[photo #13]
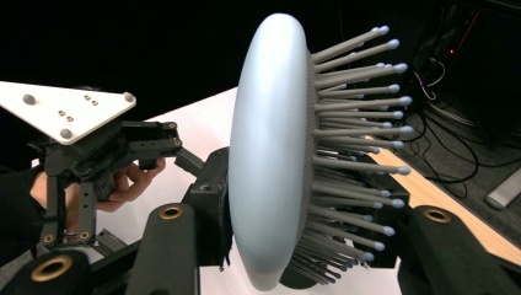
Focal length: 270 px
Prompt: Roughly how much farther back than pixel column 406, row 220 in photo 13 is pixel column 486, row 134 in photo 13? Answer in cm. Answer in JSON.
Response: {"answer_cm": 125.2}

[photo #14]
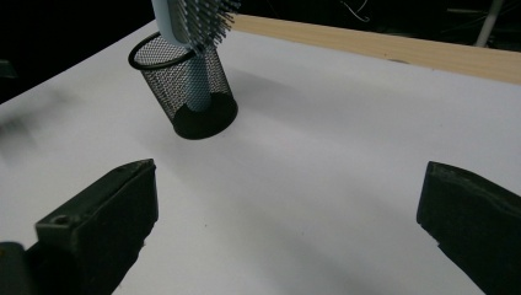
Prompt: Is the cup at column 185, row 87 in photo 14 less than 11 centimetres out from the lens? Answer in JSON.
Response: {"answer": false}

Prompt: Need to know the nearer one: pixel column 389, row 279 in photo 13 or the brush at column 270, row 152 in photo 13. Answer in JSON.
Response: {"answer": "brush at column 270, row 152 in photo 13"}

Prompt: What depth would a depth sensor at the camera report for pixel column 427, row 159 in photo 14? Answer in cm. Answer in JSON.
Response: {"answer_cm": 22.2}

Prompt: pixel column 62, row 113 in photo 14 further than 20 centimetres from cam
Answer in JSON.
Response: {"answer": true}

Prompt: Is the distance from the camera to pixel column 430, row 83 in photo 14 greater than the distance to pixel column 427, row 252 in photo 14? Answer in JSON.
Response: {"answer": true}

